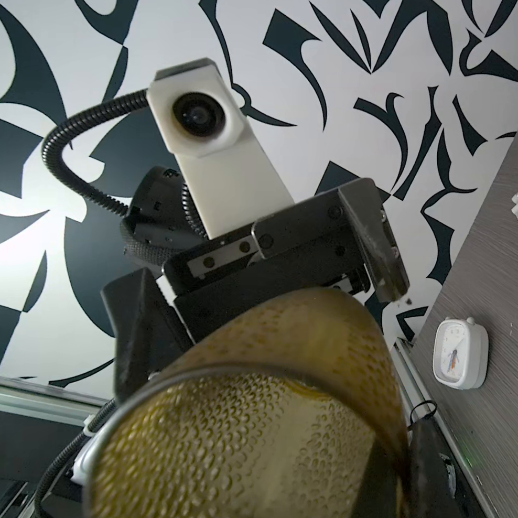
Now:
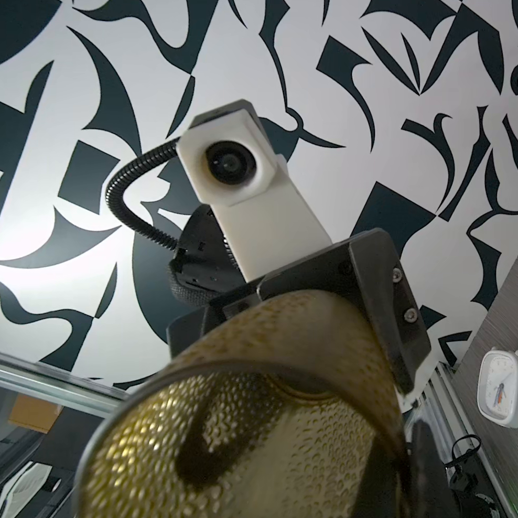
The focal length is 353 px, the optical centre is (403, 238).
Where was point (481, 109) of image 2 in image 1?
[431, 90]
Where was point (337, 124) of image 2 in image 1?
[287, 101]
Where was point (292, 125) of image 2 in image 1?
[238, 102]
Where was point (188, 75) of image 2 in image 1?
[120, 45]
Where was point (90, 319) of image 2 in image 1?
[17, 313]
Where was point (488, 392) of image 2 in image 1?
[443, 359]
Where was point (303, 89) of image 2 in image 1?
[250, 64]
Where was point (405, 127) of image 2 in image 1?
[357, 105]
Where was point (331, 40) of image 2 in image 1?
[278, 14]
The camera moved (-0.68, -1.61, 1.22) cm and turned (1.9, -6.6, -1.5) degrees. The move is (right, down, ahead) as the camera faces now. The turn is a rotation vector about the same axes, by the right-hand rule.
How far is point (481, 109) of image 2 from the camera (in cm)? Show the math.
Match in image 1: (431, 90)
Lens distortion: small, but non-square pixels can throw off triangulation
Estimated depth ≈ 66.8 cm
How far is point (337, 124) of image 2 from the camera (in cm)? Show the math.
Match in image 1: (287, 101)
Lens distortion: small, but non-square pixels can throw off triangulation
Estimated depth ≈ 62.3 cm
